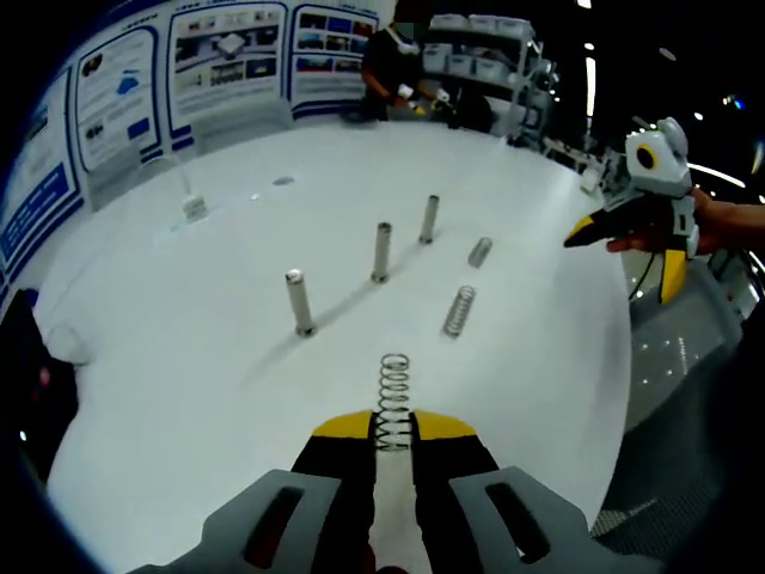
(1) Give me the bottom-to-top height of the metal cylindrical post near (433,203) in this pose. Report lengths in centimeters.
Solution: It's 5.5 centimeters tall.
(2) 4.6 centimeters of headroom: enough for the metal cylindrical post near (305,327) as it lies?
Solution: no
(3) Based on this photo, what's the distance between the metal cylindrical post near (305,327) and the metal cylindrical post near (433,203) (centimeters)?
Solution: I get 18.1 centimeters.
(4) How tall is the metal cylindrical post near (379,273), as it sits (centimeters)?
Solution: Its top is 5.7 centimeters up.
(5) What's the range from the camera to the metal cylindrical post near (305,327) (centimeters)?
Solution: Roughly 18.3 centimeters from the viewpoint.
